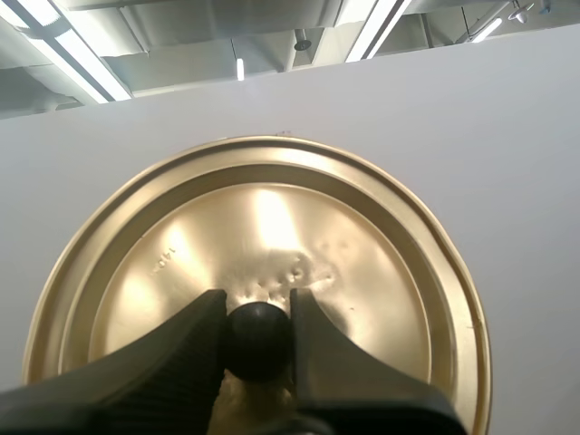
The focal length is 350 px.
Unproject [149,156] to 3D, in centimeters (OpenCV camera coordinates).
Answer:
(-14.1, -5.8, 33.5)

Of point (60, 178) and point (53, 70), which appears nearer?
point (60, 178)

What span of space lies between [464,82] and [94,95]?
2934 millimetres

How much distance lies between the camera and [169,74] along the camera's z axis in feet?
9.345

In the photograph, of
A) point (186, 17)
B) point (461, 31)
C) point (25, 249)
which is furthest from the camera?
point (461, 31)

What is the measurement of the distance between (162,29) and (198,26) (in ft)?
0.790

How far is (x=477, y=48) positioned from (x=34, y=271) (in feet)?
1.681

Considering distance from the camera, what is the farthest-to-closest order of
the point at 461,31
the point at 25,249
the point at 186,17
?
the point at 461,31, the point at 186,17, the point at 25,249

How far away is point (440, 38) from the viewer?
123.58 inches

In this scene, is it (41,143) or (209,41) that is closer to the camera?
(41,143)

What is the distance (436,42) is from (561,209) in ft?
10.833

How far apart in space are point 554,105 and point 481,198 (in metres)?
0.146

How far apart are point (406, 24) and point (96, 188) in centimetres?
347.8

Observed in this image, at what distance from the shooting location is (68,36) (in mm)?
1998

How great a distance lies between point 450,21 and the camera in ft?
10.373

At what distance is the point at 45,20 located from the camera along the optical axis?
181.9cm

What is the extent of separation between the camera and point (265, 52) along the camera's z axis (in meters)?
2.945

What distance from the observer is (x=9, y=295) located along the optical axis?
0.967 ft

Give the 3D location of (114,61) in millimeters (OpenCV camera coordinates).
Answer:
(-1453, -1244, 2788)

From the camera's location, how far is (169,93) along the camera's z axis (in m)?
0.358

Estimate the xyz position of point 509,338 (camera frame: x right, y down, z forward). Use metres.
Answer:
(0.220, 0.126, 0.361)

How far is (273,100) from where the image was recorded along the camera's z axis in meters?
0.365
